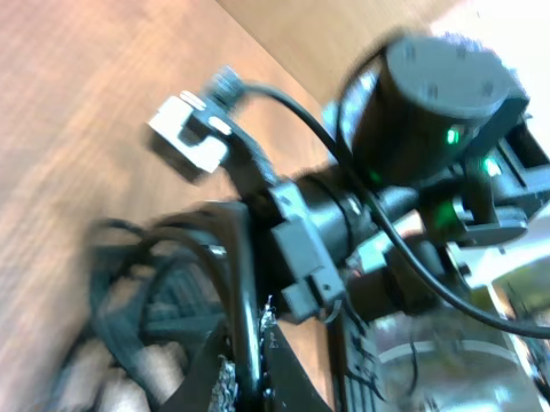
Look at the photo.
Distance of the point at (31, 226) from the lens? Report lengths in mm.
about 258 millimeters
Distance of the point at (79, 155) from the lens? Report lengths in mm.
about 318 millimeters
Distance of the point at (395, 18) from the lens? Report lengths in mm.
about 788 millimeters
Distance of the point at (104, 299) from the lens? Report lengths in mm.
about 271 millimeters
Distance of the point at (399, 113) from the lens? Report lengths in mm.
about 172 millimeters
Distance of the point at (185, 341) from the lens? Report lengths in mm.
about 178 millimeters
